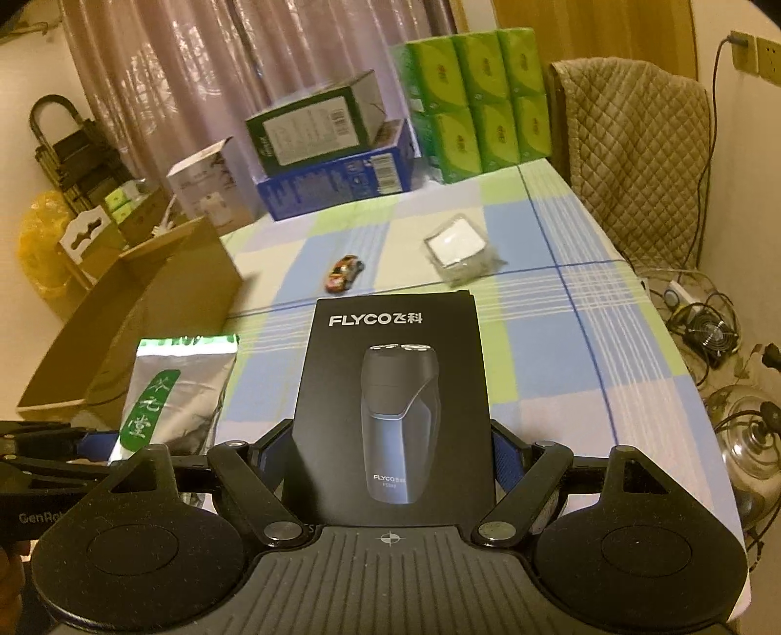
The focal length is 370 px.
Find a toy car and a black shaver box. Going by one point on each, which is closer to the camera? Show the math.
Toy car: at (348, 267), depth ≈ 46.1 cm
Black shaver box: at (391, 424), depth ≈ 12.3 cm
Compare the depths: 12.3 < 46.1
Closer: black shaver box
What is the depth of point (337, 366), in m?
0.14
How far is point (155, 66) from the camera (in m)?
1.11
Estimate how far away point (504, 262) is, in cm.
41.8
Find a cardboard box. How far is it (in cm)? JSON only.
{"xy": [337, 122], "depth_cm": 52.6}
